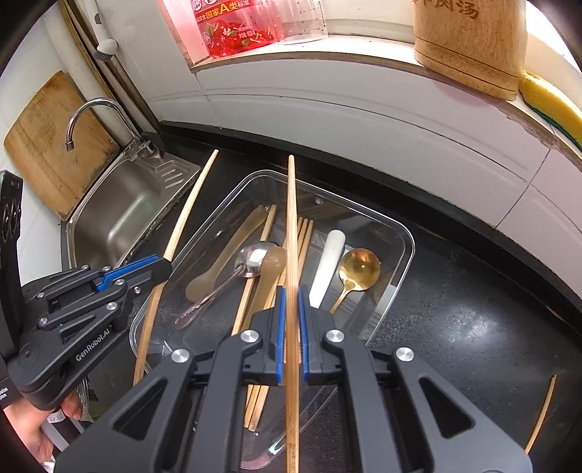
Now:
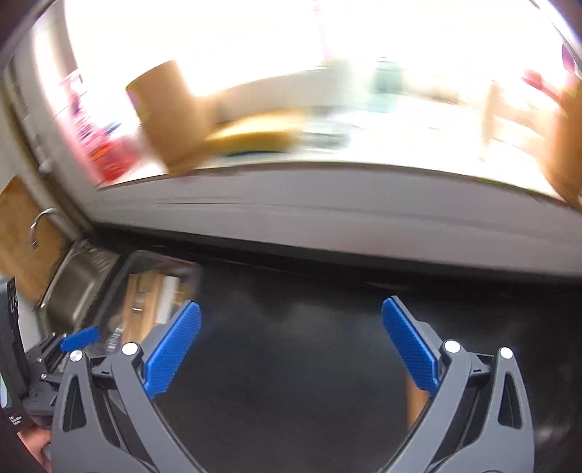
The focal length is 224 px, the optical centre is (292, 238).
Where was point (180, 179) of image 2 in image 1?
[448, 89]
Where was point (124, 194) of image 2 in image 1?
[253, 78]
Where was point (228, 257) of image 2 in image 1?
[427, 224]
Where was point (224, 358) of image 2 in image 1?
hidden
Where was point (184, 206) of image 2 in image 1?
[407, 127]
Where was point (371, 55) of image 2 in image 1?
out of view
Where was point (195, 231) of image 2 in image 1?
[384, 169]
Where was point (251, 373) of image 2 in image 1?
hidden
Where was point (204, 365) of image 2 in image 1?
hidden
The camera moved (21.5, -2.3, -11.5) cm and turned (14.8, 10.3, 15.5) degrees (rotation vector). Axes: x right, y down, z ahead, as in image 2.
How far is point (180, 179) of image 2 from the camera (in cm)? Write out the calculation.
Same point in image 1: (448, 89)
Lens distortion: too large to triangulate
Estimated depth ~ 26.7 cm
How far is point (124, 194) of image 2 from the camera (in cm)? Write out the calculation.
Same point in image 1: (253, 78)
Lens distortion: too large to triangulate
Estimated depth ~ 35.2 cm
